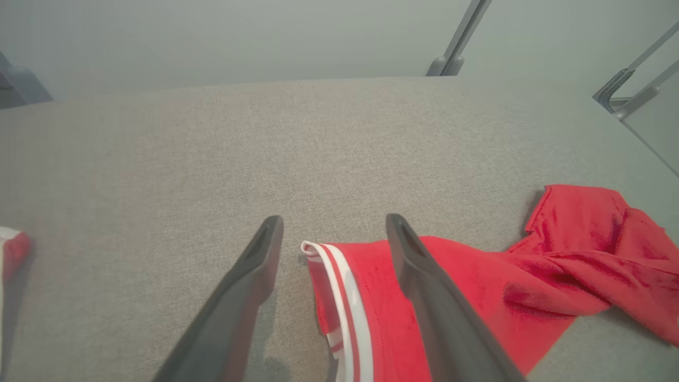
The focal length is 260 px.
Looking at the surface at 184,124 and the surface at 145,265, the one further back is the surface at 184,124.
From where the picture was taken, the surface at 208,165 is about 9.5in away.
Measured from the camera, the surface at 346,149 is 11.0in away.
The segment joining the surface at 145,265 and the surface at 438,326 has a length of 8.1in.
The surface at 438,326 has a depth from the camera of 2.4in.
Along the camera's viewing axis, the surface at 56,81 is 18.8in out.
